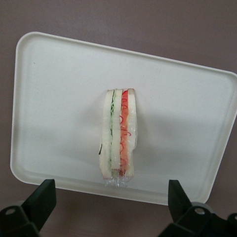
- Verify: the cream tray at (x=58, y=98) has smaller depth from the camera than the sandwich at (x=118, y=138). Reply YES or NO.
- NO.
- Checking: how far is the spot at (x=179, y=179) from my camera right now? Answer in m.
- ~0.362 m.
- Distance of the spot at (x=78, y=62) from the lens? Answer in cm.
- ~32.0 cm.
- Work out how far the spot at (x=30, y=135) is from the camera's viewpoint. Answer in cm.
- ~35.2 cm.
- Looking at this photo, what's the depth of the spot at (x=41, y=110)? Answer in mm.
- ~340 mm.
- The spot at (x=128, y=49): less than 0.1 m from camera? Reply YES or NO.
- NO.
